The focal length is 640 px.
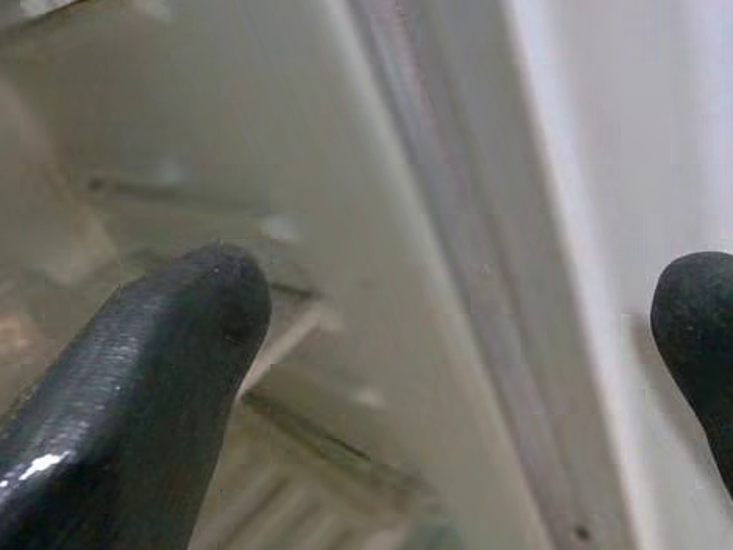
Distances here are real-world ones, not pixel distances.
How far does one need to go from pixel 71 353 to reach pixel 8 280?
46.3 cm

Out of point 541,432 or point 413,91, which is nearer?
point 413,91

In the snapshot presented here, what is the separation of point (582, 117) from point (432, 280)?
0.12m

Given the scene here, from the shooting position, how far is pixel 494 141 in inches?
7.89

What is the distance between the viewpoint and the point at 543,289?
0.24 m

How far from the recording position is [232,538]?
0.45 metres

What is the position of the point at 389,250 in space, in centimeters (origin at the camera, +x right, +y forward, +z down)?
(1.1, 27.6, -1.1)

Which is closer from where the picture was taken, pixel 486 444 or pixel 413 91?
pixel 413 91

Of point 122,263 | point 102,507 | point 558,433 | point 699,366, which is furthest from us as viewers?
point 122,263

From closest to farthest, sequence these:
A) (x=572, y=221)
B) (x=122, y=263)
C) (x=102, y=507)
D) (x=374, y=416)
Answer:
(x=102, y=507) → (x=572, y=221) → (x=374, y=416) → (x=122, y=263)

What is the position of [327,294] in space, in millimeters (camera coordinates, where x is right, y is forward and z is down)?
(-20, 337, 10)

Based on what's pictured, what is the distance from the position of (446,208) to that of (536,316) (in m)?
0.06

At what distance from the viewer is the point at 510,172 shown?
206 millimetres

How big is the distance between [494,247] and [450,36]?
8.5 centimetres

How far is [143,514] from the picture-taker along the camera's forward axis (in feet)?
0.22

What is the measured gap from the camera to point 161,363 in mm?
69

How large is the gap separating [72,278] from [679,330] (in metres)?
0.49

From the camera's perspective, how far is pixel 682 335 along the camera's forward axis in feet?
0.29

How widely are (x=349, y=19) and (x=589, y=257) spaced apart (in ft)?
0.37

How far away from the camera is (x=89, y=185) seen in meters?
0.45

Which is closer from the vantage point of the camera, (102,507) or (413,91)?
(102,507)

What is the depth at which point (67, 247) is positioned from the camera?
0.50 meters

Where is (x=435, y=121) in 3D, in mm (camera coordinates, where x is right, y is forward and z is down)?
(23, 210, -52)
